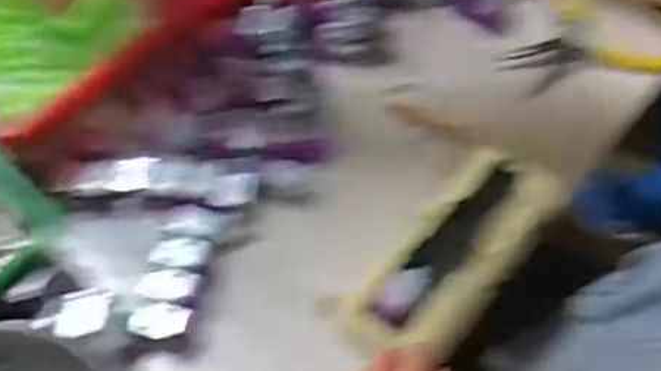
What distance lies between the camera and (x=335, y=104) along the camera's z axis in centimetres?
54.0

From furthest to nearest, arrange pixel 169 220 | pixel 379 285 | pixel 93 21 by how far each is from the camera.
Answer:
pixel 93 21, pixel 169 220, pixel 379 285

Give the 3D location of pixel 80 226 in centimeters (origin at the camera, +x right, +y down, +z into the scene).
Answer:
(-13.8, 2.3, 48.6)

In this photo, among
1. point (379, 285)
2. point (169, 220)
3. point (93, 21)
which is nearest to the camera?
point (379, 285)

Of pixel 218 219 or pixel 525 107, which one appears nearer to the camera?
pixel 218 219

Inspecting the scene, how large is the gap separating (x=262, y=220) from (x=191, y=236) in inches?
1.65

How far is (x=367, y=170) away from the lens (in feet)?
1.707

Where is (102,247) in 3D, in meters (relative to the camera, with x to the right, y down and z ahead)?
(-0.124, 0.034, 0.480)

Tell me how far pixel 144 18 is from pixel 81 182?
0.112 m

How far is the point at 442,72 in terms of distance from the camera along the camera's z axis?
1.892 feet

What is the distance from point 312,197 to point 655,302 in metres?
0.199

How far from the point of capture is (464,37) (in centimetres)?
58.5

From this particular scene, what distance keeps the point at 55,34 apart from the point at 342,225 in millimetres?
225

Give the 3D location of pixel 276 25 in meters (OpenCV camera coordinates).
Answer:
(-0.034, -0.100, 0.552)

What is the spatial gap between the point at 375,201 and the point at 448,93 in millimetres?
99

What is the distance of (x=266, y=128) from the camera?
1.728 feet

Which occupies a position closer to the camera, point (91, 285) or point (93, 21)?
point (91, 285)

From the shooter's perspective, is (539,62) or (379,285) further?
(539,62)

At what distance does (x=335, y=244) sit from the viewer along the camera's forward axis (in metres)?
0.500

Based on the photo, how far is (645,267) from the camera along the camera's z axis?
425 millimetres

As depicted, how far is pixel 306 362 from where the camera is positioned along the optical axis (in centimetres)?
46.5

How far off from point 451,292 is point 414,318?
0.080ft

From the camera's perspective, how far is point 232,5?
56.1 centimetres
